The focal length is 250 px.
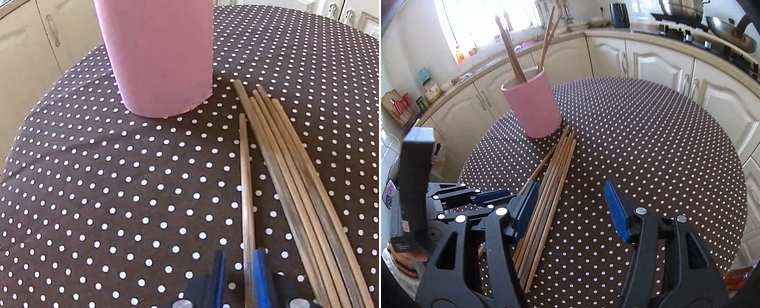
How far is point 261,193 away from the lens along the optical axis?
0.150 meters

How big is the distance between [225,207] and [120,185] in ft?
0.234

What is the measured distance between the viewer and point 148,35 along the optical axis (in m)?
0.142

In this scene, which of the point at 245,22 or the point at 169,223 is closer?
the point at 169,223

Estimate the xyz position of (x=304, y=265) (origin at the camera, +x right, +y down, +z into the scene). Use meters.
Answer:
(0.063, 0.061, 0.118)

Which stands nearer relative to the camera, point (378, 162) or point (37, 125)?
point (378, 162)

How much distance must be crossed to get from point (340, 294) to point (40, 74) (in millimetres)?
997

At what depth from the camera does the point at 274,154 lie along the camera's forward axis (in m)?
0.161

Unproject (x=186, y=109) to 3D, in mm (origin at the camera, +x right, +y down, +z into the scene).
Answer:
(-3, -35, 198)

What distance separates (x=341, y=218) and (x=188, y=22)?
157mm

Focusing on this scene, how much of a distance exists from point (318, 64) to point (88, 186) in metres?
0.252

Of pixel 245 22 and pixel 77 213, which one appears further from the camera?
pixel 245 22

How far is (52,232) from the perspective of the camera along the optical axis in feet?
0.485

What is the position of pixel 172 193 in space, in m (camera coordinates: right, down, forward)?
(-0.011, 0.025, 0.156)

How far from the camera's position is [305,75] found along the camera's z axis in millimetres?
224

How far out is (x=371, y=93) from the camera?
0.681 ft

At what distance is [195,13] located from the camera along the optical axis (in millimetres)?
139

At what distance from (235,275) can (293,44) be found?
26.6 centimetres

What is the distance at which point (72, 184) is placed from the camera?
0.555 feet

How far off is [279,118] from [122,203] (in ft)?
0.417

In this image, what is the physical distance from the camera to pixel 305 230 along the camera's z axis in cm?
12.8

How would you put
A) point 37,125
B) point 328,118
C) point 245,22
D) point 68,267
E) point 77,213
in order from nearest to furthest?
point 68,267 → point 77,213 → point 328,118 → point 37,125 → point 245,22

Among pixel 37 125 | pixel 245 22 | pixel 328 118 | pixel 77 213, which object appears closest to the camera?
pixel 77 213
